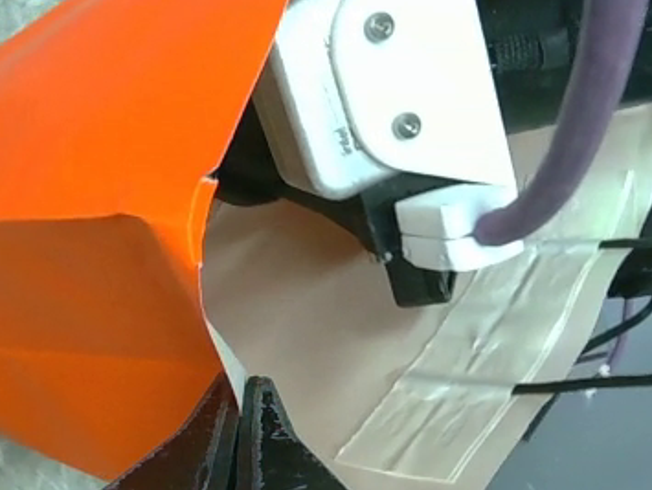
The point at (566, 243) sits 27.6 cm from the camera.
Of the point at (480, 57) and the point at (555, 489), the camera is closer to the point at (480, 57).
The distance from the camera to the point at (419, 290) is 22.3 cm.
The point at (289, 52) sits 14.0 cm from the camera.
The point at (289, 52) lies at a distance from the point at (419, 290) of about 10.3 cm.
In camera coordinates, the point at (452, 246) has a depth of 14.2 cm.
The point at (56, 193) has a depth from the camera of 13.3 cm.
